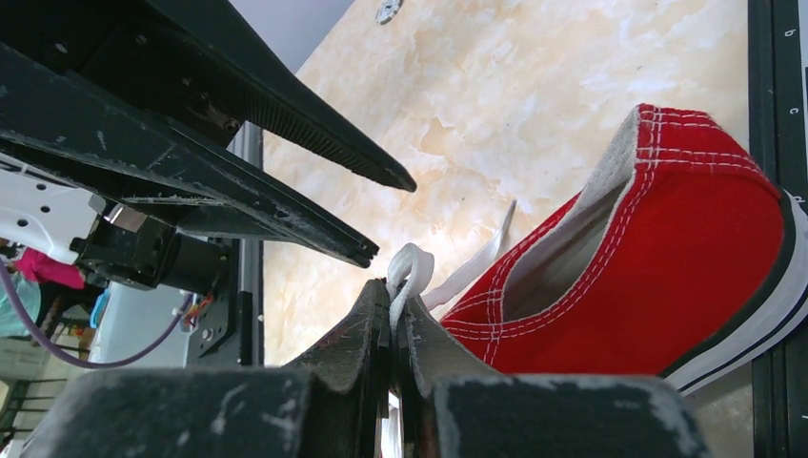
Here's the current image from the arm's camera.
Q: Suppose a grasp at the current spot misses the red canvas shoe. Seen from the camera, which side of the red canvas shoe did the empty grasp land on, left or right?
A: left
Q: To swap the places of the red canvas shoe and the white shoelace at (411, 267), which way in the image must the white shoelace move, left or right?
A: right
